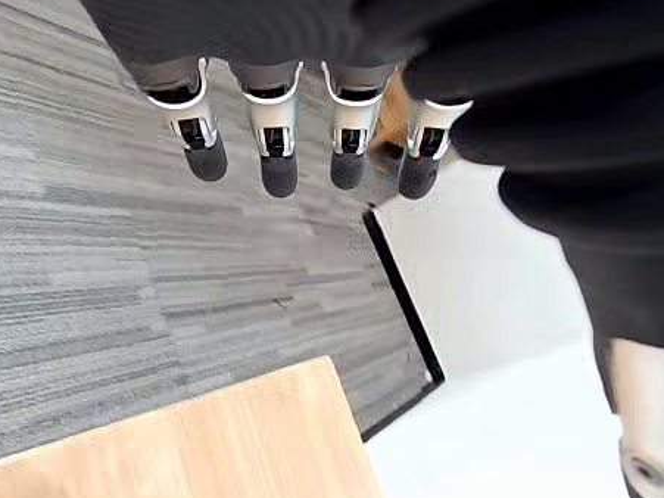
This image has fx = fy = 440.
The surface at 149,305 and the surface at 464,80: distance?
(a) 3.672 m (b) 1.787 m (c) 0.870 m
(c) 0.870 m
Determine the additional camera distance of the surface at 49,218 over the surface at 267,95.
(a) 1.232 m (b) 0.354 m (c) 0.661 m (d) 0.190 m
(c) 0.661 m
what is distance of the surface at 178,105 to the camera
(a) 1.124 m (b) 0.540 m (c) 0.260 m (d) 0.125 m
(d) 0.125 m
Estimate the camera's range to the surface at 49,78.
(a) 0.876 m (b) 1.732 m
(a) 0.876 m
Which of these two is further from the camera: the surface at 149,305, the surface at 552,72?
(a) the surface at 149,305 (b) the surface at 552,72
(a) the surface at 149,305
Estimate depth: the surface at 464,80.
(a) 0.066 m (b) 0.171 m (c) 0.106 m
(a) 0.066 m
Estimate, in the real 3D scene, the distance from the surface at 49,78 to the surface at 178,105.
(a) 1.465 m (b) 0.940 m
(b) 0.940 m
